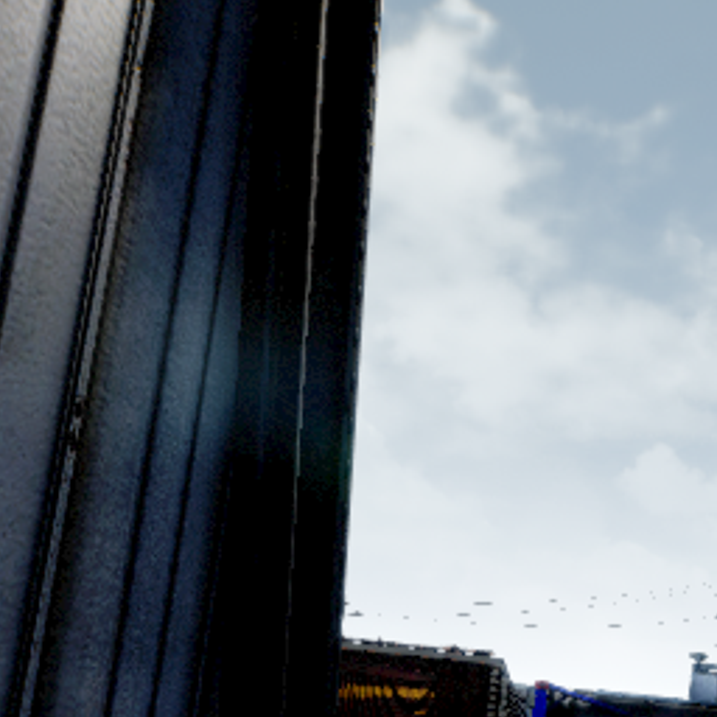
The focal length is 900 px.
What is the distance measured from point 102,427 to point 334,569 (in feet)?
6.15

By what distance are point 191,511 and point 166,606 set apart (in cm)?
43

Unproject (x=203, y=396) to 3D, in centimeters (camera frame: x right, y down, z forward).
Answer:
(-65, 21, 399)

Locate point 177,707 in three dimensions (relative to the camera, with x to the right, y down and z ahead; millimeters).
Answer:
(-775, 1511, 3723)

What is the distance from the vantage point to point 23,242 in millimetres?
2848

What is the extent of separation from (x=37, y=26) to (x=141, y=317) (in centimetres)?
96

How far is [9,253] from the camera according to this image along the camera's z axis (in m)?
2.79

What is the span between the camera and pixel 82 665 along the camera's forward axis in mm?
3052

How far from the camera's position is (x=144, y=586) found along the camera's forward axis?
3470mm

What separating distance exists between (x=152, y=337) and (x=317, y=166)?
1809mm

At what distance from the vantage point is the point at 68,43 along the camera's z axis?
3.11m

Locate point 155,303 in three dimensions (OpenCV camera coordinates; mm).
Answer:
(-742, -156, 3598)

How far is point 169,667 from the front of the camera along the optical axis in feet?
12.0

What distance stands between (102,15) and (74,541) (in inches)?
66.8

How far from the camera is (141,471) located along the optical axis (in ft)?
11.4

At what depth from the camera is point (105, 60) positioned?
10.8ft

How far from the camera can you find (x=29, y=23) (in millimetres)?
2919
